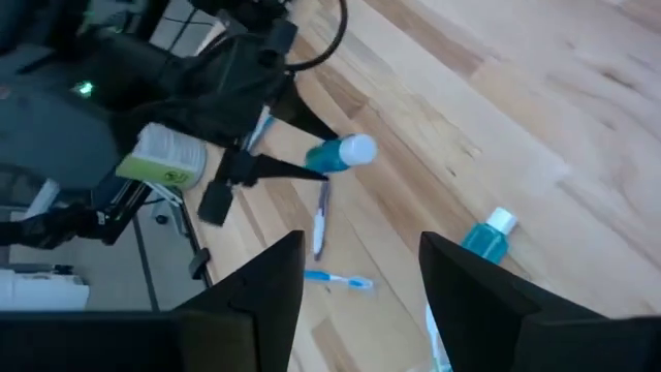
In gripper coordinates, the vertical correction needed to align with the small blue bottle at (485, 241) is 10.7 cm down.
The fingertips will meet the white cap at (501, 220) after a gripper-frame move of 15.2 cm right, 8.6 cm down and 19.4 cm forward.
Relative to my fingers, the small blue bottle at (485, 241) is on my right.
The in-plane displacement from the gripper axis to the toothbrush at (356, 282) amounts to 2.0 cm right and 19.0 cm down.
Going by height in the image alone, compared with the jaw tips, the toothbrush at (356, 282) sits lower.
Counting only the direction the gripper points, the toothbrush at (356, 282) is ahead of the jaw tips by 23.8 cm.
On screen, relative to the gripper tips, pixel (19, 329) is lower.
